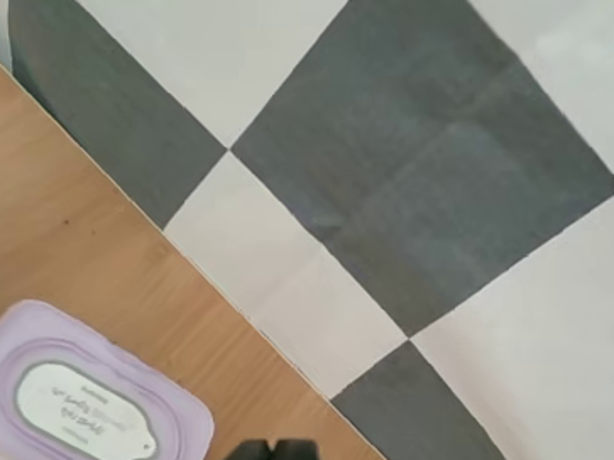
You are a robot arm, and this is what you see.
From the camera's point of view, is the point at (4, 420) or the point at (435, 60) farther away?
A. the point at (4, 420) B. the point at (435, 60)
B.
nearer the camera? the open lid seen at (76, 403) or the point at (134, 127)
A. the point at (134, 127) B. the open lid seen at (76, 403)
B.
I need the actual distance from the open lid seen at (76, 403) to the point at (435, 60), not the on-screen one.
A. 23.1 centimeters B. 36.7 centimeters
A.
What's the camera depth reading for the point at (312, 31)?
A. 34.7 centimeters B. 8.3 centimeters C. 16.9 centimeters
A.
